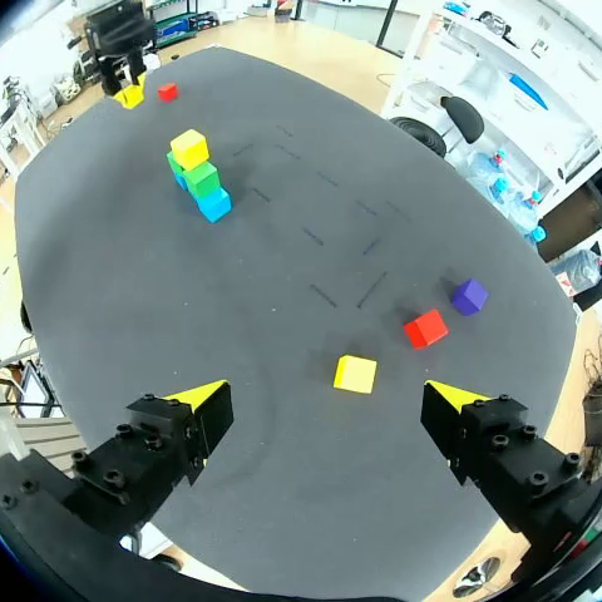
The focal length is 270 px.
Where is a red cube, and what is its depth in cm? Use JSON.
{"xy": [427, 329], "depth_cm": 25.9}
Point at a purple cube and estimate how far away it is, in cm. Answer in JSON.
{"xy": [469, 296], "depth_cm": 28.3}
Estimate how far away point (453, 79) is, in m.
0.949
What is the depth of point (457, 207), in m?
0.372
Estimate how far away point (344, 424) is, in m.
0.243
